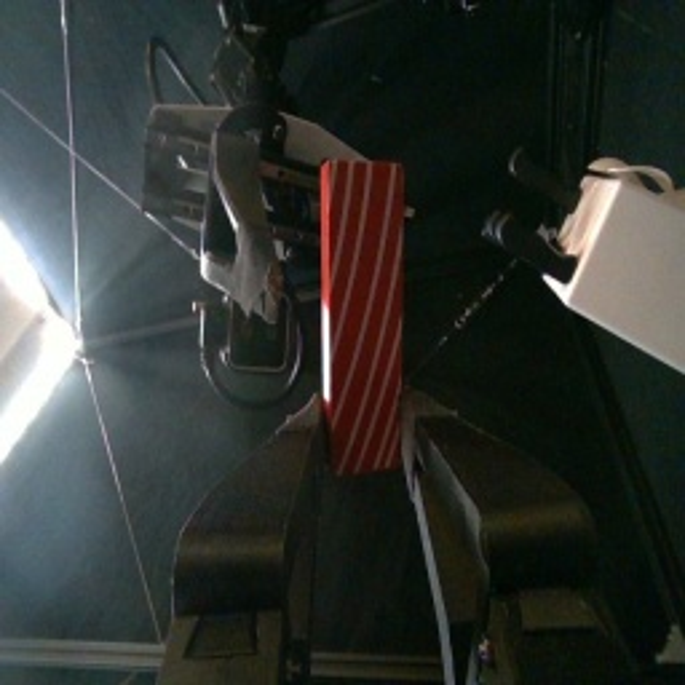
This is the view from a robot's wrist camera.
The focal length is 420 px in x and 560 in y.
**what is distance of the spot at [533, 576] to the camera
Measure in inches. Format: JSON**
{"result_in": 2.8}

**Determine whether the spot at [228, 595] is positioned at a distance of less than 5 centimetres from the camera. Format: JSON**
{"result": false}

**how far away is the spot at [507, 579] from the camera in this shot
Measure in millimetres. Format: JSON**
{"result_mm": 71}

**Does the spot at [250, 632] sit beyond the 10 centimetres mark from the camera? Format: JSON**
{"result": false}

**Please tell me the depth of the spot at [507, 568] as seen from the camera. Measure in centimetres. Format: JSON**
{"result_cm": 7.1}

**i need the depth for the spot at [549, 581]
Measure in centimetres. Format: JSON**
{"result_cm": 7.1}

